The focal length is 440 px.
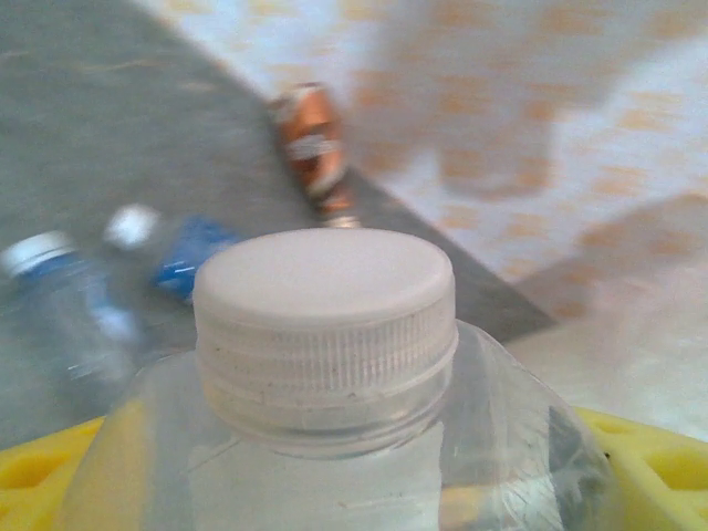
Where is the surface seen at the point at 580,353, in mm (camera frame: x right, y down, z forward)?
(220, 82, 410)

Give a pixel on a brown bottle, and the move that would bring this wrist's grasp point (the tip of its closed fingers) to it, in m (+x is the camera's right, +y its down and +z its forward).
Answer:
(313,144), offset (-0.038, -0.165, 0.370)

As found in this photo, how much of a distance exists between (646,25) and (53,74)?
1.699 ft

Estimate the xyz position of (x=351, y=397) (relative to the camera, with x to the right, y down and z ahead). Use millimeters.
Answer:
(0, 22, 72)

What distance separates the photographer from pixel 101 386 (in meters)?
0.31

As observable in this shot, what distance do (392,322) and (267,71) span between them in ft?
1.60

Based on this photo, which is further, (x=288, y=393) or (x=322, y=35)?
(x=322, y=35)

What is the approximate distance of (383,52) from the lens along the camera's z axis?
1.475 feet

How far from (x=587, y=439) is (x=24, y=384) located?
332 mm

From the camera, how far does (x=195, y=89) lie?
45.4 cm

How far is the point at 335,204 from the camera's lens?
0.48 m

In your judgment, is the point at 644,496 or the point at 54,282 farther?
the point at 54,282

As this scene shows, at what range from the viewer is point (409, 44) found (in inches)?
17.24

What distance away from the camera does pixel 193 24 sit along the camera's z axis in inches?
18.36

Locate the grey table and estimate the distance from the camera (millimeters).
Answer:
[100,133], 374 millimeters

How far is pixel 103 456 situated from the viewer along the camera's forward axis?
7.1cm

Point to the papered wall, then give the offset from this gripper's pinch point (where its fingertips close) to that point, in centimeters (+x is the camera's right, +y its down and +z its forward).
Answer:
[575, 100], offset (23.5, -20.7, 35.4)

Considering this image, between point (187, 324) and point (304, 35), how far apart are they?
31.6 centimetres

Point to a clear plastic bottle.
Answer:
(332, 453)

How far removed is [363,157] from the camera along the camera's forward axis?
0.56 metres

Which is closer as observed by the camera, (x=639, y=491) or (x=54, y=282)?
(x=639, y=491)
